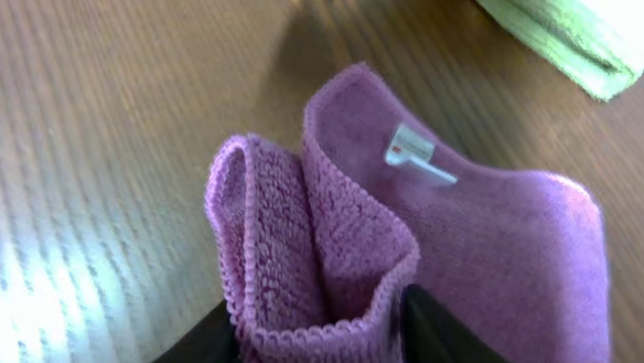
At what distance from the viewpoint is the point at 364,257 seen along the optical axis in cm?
10.0

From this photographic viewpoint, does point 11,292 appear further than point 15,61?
No

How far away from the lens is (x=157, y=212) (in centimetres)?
15.7

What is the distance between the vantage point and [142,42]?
0.183 metres

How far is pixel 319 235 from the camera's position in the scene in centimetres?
10.6

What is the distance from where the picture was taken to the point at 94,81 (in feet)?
0.563

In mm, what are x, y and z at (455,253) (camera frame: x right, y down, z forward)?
(58, 31, 153)

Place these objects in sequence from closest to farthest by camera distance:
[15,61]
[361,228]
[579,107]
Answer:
[361,228]
[15,61]
[579,107]

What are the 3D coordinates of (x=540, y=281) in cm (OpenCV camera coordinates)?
(9.4, 4.3, 15.1)

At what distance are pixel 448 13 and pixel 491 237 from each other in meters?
0.149

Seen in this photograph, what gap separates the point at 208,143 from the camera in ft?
0.562

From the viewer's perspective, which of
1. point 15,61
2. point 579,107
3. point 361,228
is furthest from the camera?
point 579,107

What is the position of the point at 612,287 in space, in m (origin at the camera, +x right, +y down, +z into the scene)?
(0.150, 0.055, 0.182)

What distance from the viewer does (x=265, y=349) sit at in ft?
0.226

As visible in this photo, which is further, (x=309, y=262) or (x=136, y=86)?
(x=136, y=86)

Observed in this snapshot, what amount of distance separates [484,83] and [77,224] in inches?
8.77

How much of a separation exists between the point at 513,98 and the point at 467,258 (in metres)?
0.114

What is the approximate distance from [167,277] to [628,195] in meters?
0.249

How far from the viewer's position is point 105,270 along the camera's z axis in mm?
146

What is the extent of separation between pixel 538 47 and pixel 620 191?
0.098 m

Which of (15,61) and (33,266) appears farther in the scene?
(15,61)

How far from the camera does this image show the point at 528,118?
209 mm

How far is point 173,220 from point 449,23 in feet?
0.647
